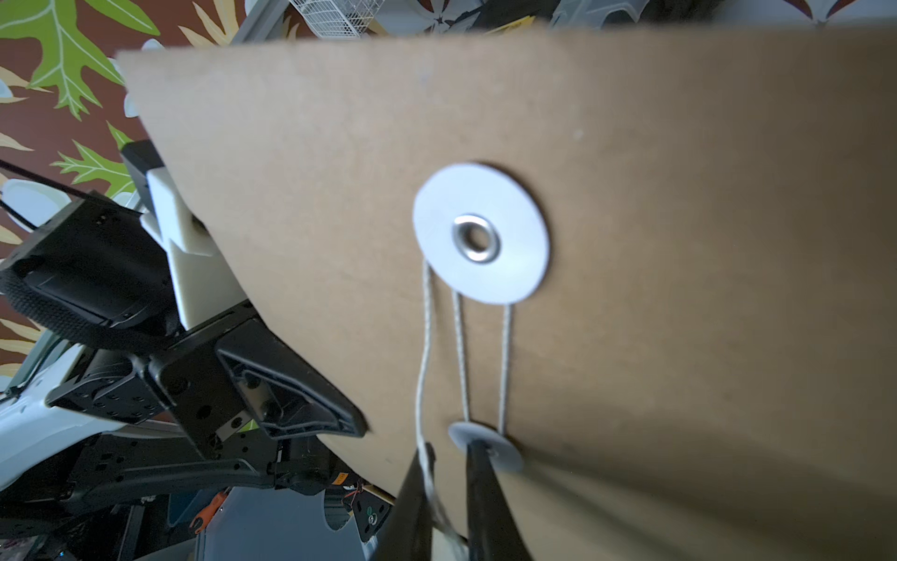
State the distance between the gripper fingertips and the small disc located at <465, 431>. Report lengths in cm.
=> 1.0 cm.
